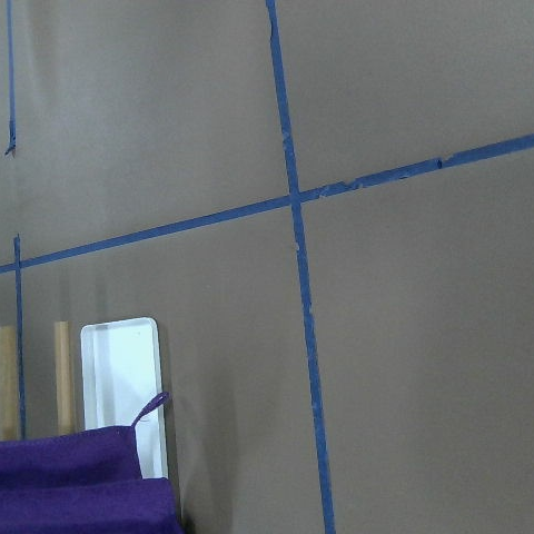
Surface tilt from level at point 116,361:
0°
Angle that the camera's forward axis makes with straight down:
29°
